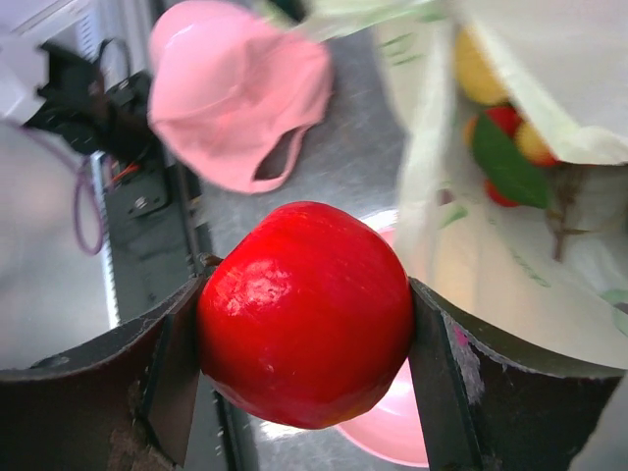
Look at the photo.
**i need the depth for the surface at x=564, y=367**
6.6 centimeters

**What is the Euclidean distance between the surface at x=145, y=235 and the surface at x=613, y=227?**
47.6 centimeters

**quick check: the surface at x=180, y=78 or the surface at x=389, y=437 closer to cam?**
the surface at x=389, y=437

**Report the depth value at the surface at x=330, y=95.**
42.0 centimeters

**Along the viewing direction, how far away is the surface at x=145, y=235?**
47.3 centimeters

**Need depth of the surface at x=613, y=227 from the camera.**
29.8 centimeters

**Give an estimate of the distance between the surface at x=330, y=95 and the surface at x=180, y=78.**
15.7 centimeters

